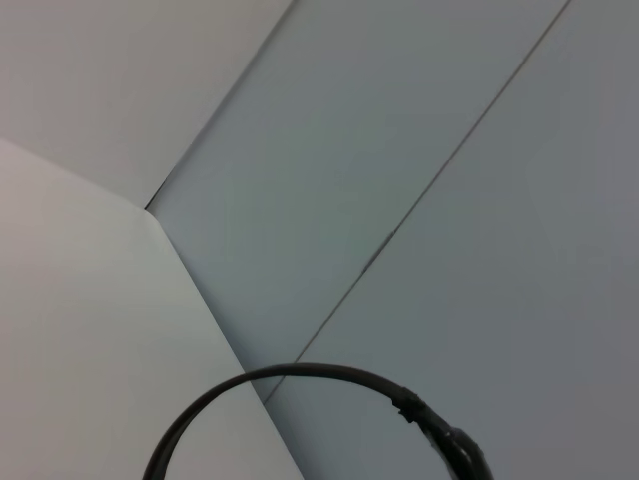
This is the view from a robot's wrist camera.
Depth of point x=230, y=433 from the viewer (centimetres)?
48.6cm

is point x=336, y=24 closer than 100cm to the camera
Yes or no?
yes

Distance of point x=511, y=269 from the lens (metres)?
0.453m

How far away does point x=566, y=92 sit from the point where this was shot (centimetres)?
48.2cm

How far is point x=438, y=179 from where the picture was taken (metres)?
0.539m

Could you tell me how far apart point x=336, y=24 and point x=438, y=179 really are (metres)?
0.279m

